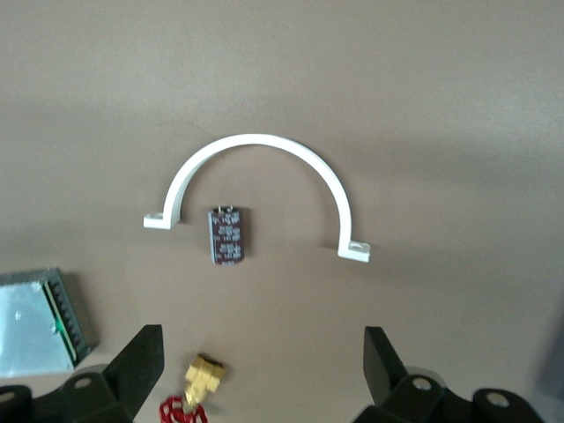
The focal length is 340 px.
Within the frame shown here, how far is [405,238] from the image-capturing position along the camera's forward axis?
303mm

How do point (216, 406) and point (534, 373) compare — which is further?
point (216, 406)

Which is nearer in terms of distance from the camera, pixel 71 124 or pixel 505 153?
pixel 505 153

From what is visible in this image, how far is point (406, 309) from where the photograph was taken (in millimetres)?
321

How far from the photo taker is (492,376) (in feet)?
1.09

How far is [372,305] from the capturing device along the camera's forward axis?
0.32 metres

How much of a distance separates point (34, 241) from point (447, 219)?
0.40 metres

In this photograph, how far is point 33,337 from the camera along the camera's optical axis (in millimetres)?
330

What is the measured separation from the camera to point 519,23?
0.822 feet

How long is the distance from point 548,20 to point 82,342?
19.70 inches

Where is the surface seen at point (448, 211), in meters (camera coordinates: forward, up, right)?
(0.293, 0.004, 0.140)

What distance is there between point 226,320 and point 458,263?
22.7 cm

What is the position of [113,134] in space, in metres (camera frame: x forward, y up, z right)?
(0.306, 0.073, -0.154)

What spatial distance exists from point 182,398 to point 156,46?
1.153ft

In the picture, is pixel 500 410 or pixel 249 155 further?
pixel 249 155

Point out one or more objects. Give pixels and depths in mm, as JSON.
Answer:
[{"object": "capacitor", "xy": [226, 236], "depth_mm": 291}]

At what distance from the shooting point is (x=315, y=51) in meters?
0.27

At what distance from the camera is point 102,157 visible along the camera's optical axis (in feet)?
1.02
